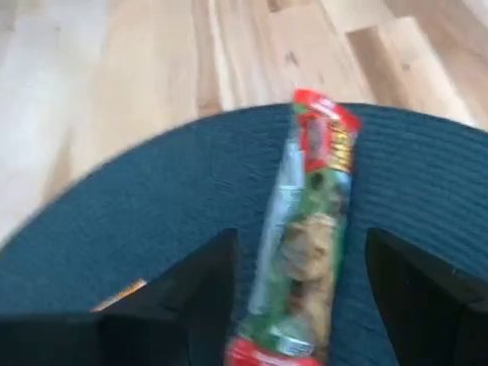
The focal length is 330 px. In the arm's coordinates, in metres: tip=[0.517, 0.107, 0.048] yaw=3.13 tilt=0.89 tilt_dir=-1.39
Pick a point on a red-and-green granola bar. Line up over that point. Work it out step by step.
Red-and-green granola bar: pixel (303, 229)
Where the gripper would land: (308, 259)
Offset right in the image ~ -0.001 m
Offset up in the image ~ 0.013 m
Image right, in the arm's axes = (cos(yaw), sin(yaw)) = (cos(3.13), sin(3.13)) = (-1.000, 0.012)
Image up, in the arm's axes = (-sin(yaw), cos(yaw)) = (-0.012, -1.000)
Move = offset right * image right + offset up * image up = -0.001 * (-1.000, 0.012) + 0.013 * (-0.012, -1.000) = (0.001, -0.013) m
Goal = tip + move = (0.517, 0.107) + (0.001, -0.013) = (0.518, 0.094) m
Distance to move = sqrt(0.001**2 + (-0.013)**2) = 0.013 m
Lined up before the move (within 0.02 m)? 0.013 < 0.02, so yes
